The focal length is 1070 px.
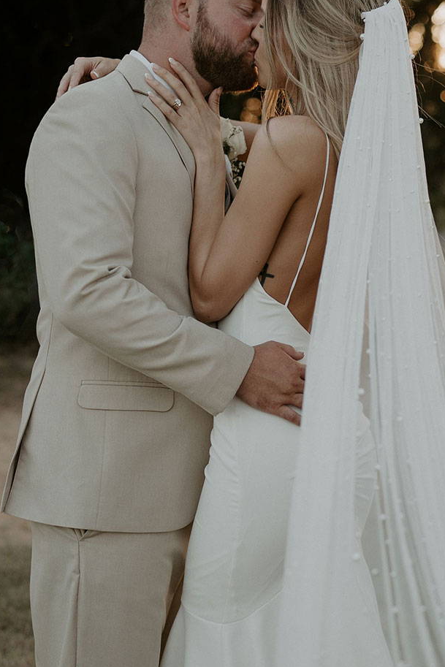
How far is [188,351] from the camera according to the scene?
224 centimetres

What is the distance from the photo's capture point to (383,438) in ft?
7.47

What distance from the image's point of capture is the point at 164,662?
2.48m

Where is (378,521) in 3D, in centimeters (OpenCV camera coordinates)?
(33, 39, 229)

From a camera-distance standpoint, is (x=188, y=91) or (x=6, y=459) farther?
(x=6, y=459)

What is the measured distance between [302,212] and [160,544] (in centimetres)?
81

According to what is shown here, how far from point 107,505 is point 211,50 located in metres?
1.08

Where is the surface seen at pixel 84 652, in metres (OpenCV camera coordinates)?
(-0.30, 0.68, 2.37)

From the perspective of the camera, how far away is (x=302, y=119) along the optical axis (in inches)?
95.5

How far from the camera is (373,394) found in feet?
7.51

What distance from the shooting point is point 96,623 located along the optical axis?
2370 millimetres

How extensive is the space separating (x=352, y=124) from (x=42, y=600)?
1250 millimetres

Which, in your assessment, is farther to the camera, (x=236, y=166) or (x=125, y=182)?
(x=236, y=166)

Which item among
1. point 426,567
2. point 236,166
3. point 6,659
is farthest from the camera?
point 6,659

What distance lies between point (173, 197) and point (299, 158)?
0.97ft

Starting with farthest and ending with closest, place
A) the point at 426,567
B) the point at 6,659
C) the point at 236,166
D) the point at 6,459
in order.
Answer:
the point at 6,459
the point at 6,659
the point at 236,166
the point at 426,567

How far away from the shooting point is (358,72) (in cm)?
237

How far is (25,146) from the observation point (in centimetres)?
1122

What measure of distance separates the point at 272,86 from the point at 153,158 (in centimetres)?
35

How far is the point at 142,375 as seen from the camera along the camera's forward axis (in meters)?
2.40

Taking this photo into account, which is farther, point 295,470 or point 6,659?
point 6,659

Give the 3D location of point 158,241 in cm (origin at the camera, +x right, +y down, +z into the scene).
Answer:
(-14, -21, 238)

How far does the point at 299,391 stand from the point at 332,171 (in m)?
0.51
